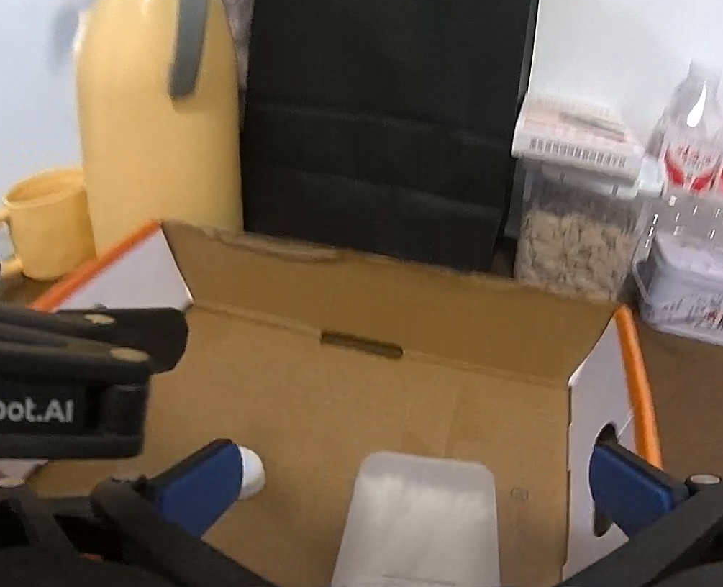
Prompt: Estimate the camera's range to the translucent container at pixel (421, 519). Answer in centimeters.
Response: 20.8cm

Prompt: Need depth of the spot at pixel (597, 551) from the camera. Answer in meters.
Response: 0.200m

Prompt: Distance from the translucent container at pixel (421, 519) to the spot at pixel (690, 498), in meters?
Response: 0.144m

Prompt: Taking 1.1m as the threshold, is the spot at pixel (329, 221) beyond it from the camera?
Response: no

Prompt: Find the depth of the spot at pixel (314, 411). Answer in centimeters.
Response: 31.8cm

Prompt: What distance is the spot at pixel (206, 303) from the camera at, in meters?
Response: 0.400m

